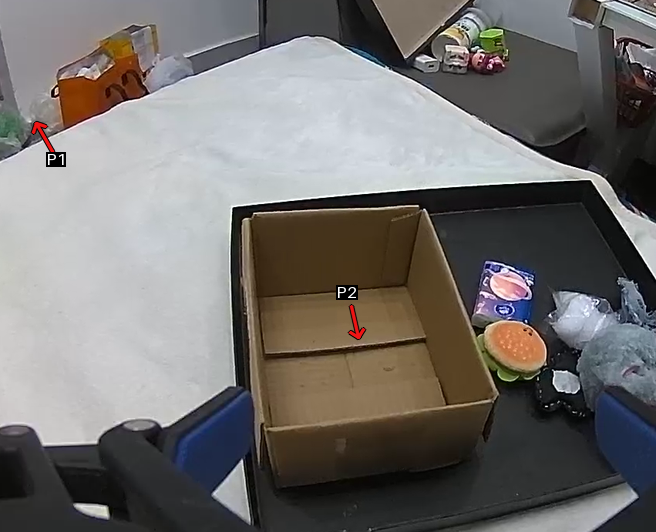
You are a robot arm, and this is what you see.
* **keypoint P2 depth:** 495 mm
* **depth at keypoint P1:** 1480 mm
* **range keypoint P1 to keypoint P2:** 1405 mm
